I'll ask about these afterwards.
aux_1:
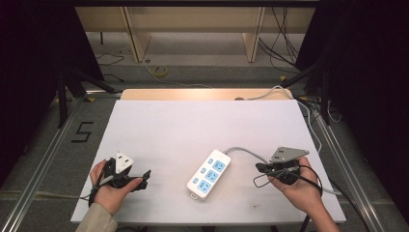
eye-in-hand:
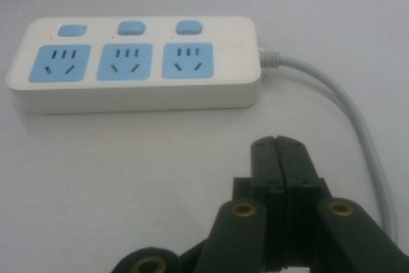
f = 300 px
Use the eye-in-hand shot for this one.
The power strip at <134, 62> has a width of 7 centimetres.
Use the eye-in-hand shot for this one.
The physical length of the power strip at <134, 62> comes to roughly 16 centimetres.
